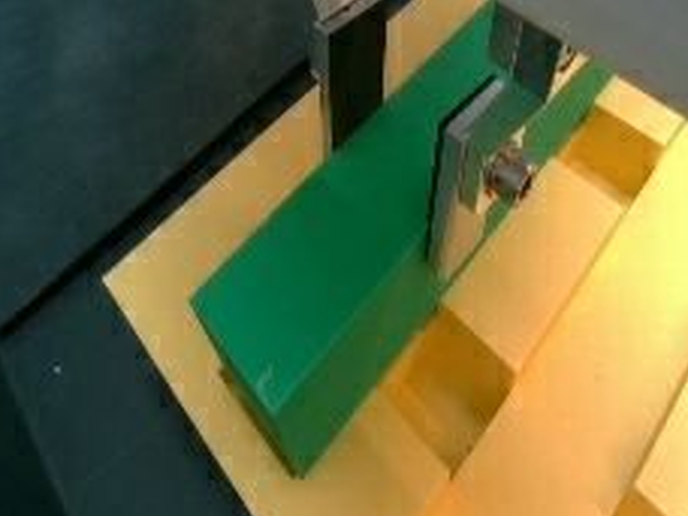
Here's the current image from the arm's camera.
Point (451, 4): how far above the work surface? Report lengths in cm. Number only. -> 5.2
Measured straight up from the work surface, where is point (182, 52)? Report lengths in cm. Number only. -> 3.7
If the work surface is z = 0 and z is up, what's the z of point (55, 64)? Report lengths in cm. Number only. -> 5.7
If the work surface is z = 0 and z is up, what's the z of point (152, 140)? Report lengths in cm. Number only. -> 2.1
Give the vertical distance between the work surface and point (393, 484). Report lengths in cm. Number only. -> 5.1
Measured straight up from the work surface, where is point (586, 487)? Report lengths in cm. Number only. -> 4.1
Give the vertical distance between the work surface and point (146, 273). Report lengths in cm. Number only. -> 5.3
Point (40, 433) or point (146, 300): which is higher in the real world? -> point (146, 300)
